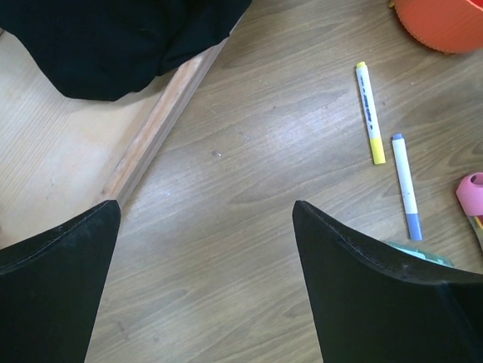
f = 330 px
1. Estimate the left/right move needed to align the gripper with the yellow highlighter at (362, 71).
17.6 cm right
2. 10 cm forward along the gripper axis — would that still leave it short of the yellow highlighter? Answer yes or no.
Yes
